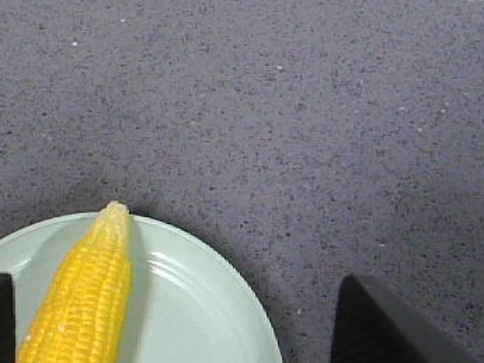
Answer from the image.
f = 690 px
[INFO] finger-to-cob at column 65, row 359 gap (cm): 22.5
